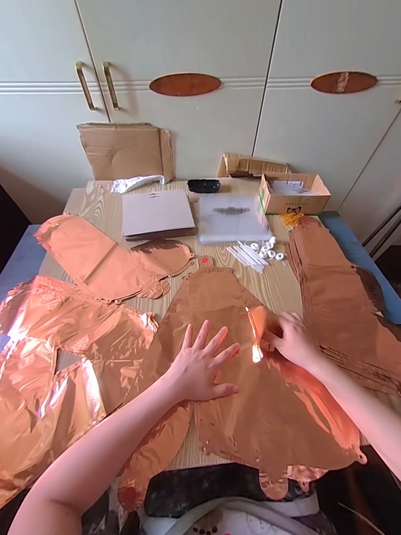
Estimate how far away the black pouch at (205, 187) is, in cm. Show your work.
Edge pixels: (187, 185), (220, 185)
Actual span ≈ 11.4 cm
Apparent span = 220 - 187 = 33 px
Focal length ≈ 220 px
Distance from the camera = focal length * actual span / apparent span = 220 * 11.4 / 33 = 76.0 cm
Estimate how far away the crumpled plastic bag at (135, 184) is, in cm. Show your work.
Edge pixels: (111, 188), (165, 180)
Actual span ≈ 19.4 cm
Apparent span = sqrt((165 - 111)^2 + (188 - 180)^2) = 55 px
Distance from the camera = focal length * actual span / apparent span = 220 * 19.4 / 55 = 77.6 cm
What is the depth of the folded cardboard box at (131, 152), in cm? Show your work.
Edge pixels: (84, 151), (172, 152)
Actual span ≈ 29.2 cm
Apparent span = sqrt((172 - 84)^2 + (152 - 151)^2) = 88 px
Distance from the camera = focal length * actual span / apparent span = 220 * 29.2 / 88 = 73.0 cm
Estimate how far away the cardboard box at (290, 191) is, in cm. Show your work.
Edge pixels: (258, 193), (330, 194)
Actual span ≈ 23.4 cm
Apparent span = sqrt((330 - 258)^2 + (194 - 193)^2) = 72 px
Distance from the camera = focal length * actual span / apparent span = 220 * 23.4 / 72 = 71.5 cm
